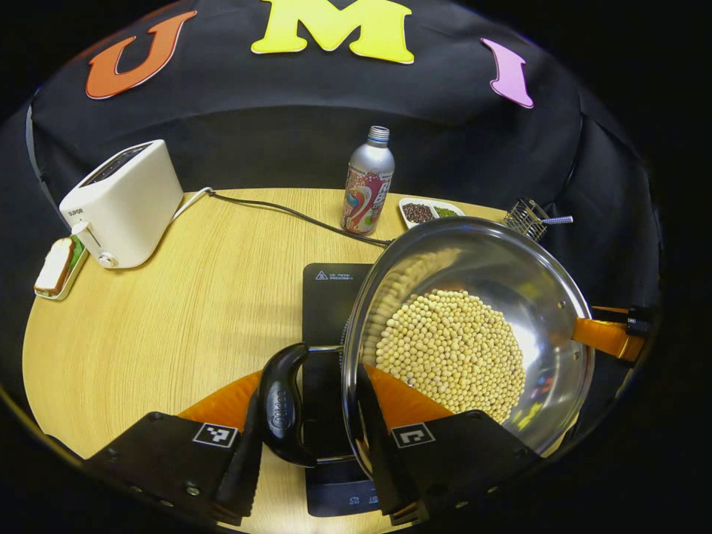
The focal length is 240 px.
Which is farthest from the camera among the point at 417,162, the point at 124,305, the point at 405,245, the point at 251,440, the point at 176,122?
the point at 417,162

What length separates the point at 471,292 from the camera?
21.5cm

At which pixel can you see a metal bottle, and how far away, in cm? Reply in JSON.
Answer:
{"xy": [367, 181], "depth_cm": 27.6}

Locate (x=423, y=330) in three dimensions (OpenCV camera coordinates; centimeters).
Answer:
(5.7, 5.8, 18.3)

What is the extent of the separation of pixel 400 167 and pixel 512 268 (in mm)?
426

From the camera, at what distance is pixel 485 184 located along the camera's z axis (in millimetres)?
606

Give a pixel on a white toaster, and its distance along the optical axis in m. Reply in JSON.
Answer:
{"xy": [124, 203], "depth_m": 0.179}

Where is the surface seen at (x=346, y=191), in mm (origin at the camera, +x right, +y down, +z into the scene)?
(-10, -115, 306)

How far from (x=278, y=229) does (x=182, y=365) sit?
0.821 ft

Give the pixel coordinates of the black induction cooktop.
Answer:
[330,297]

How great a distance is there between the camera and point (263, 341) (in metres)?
0.23

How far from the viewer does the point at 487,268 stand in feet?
0.67

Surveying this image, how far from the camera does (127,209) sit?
0.614ft

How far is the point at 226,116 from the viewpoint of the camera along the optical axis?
33.2cm

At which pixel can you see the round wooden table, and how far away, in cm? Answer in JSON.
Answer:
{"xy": [183, 320], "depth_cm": 21.8}

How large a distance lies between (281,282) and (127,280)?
0.24 metres

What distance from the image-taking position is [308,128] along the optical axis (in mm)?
408

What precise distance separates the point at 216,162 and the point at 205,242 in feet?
0.85

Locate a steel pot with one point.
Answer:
[539,297]

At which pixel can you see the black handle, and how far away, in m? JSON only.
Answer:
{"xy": [285, 403], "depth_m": 0.089}

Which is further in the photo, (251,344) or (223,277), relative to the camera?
(223,277)

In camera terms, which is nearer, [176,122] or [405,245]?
[405,245]

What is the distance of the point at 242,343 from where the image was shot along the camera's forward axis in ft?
0.72
